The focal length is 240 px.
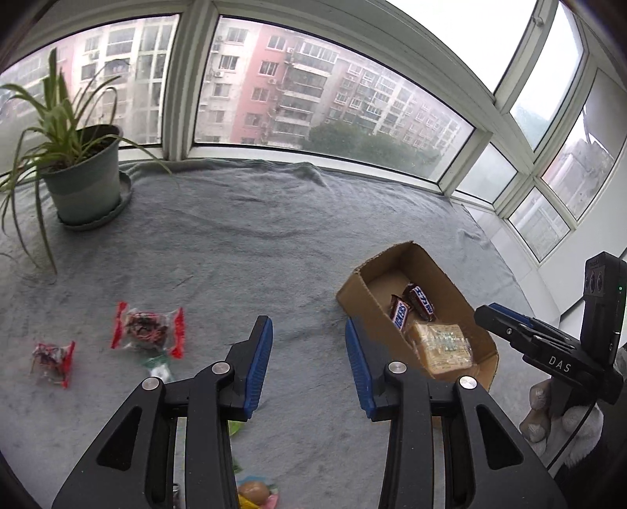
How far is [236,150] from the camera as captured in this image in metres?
0.472

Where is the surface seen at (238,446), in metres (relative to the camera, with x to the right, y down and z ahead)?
(-0.069, 0.181, 0.176)

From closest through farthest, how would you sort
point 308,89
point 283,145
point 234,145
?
point 308,89 < point 234,145 < point 283,145

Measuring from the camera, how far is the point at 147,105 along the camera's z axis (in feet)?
1.036

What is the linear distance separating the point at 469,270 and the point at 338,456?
0.545 meters

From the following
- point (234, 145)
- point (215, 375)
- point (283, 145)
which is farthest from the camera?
point (283, 145)

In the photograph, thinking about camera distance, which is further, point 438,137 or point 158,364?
point 438,137

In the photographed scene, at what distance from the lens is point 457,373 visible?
274mm

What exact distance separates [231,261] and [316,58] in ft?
1.412

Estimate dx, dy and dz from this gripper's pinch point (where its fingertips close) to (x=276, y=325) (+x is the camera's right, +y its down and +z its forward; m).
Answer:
(-0.038, 0.043, 0.147)

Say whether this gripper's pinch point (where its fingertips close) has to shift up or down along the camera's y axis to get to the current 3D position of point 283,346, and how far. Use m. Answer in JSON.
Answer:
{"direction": "down", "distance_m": 0.064}

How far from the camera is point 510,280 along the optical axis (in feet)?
2.043

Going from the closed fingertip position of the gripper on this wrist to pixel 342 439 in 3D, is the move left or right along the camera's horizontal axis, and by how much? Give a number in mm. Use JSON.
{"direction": "right", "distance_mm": 37}

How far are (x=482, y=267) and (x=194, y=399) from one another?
0.751 m

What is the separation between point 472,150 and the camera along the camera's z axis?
655mm

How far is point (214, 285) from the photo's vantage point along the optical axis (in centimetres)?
28.2

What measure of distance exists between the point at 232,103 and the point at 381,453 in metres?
0.622

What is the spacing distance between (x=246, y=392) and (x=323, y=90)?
554 mm

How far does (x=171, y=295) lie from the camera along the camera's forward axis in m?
0.253

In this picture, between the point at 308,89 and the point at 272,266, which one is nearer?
the point at 272,266

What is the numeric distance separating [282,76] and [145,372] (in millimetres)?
536

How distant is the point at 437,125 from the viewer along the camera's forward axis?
0.584m

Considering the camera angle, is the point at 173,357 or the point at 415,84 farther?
the point at 415,84

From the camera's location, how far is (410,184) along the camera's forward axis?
712mm

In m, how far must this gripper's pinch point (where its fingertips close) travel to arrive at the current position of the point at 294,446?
0.168

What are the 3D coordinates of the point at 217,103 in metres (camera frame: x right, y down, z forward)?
(-0.183, -0.313, 0.383)

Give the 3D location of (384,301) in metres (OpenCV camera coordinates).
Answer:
(0.116, 0.063, 0.355)
